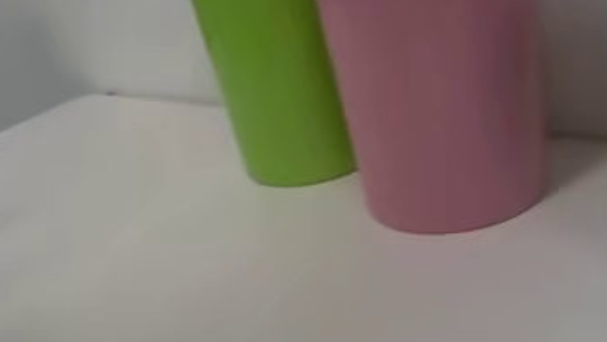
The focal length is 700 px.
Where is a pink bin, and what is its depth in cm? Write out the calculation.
Pixel: (431, 32)
Endpoints: (338, 87), (537, 38)
Size in pixels = √((537 − 338)² + (87 − 38)²) = 205 px
Physical size ≈ 14.2 cm
Distance = focal length × physical size / size in pixels = 700 × 14.2 / 205 = 48.5 cm
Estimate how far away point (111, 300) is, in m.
0.561
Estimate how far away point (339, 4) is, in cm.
46.7
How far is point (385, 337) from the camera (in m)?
0.437
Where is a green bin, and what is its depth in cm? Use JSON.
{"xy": [257, 13], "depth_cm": 57.6}
